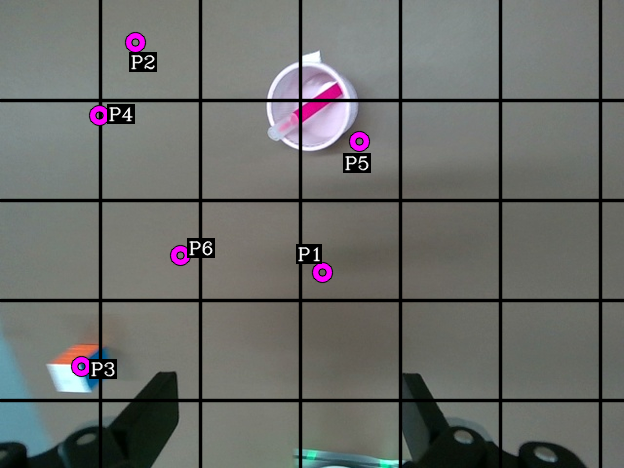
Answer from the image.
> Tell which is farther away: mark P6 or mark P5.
mark P6
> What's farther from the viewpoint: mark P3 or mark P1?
mark P3
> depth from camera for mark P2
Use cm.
49.7 cm
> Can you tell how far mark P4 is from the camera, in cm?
54.2 cm
